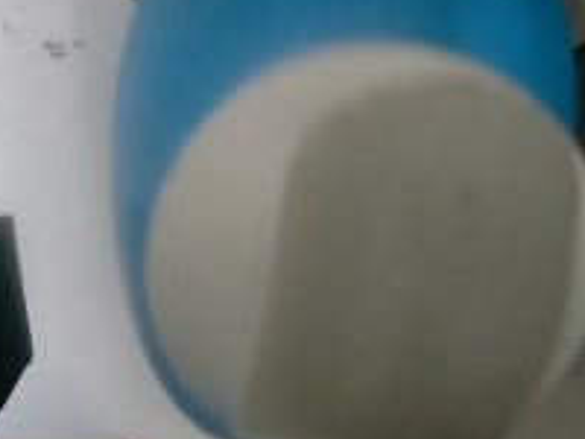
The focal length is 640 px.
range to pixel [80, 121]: 25.6 cm
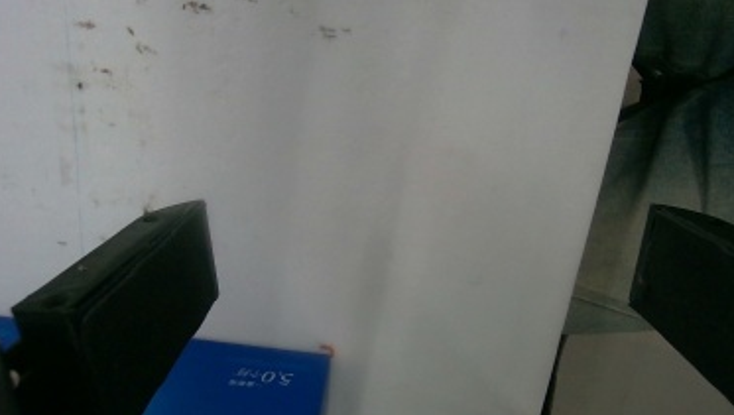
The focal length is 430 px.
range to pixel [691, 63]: 36.2 cm
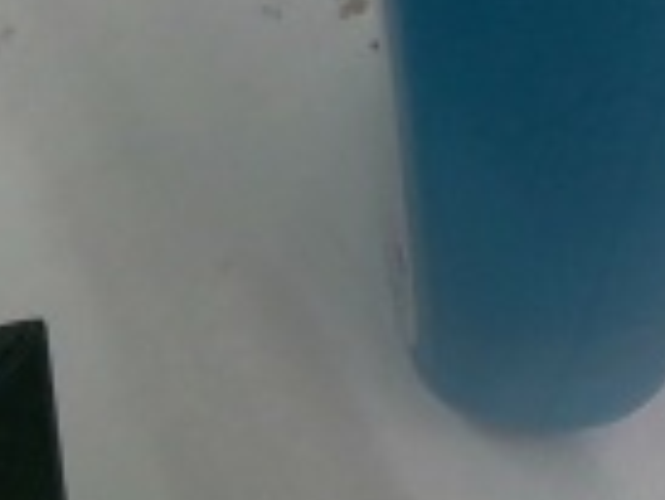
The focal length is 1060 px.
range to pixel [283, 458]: 17.4 cm
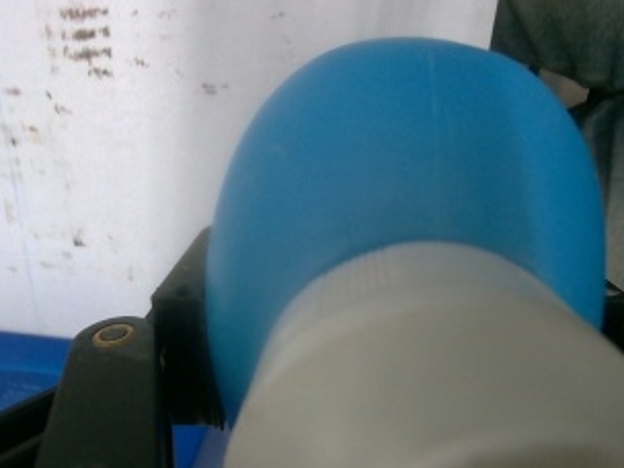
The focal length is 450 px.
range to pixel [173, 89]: 27.0 cm
